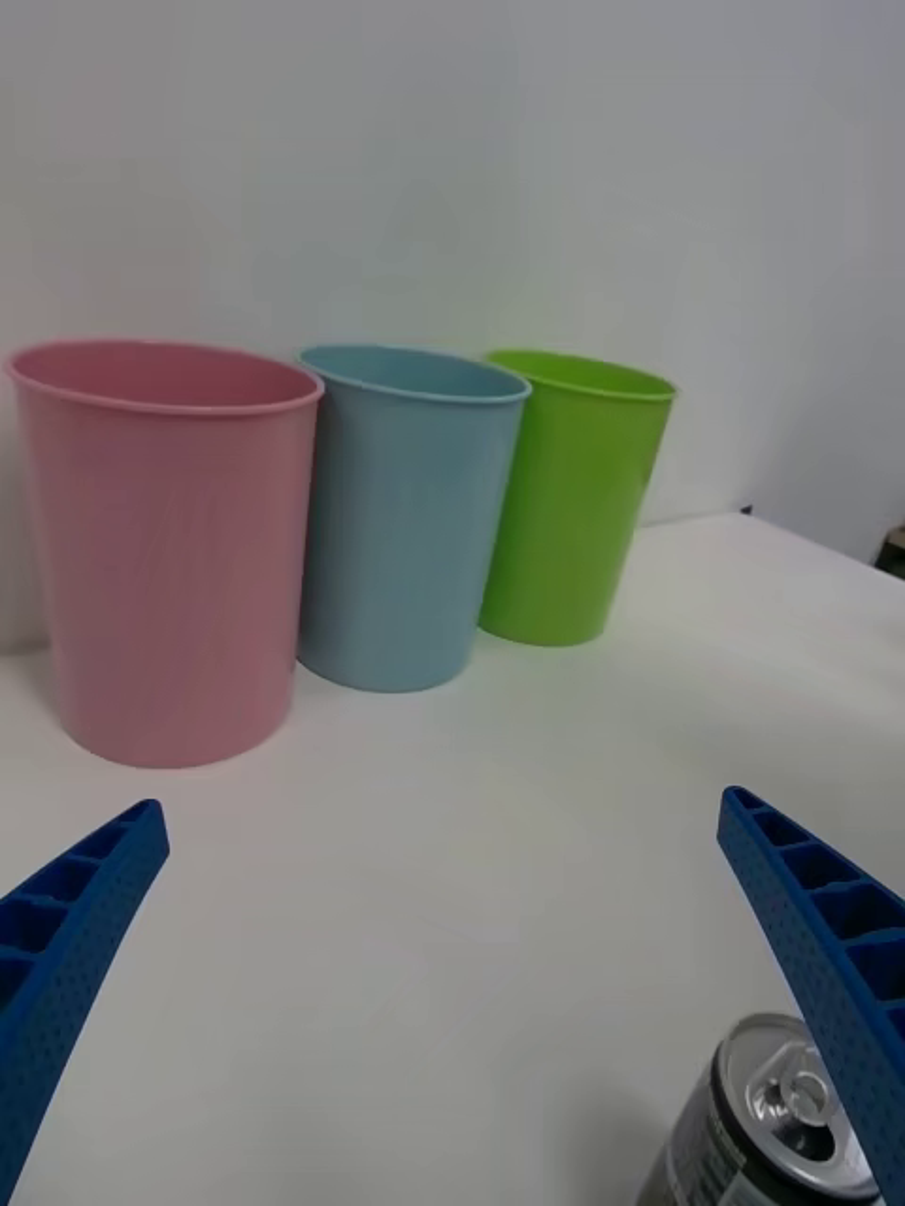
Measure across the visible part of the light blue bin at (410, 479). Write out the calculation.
Real span: about 26.5 cm
Edge pixels: (412, 688), (414, 351)
Span in the image = sqrt((414 - 412)^2 + (688 - 351)^2) = 337 px
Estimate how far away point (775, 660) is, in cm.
69.4
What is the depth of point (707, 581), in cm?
83.6
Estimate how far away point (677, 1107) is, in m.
0.313
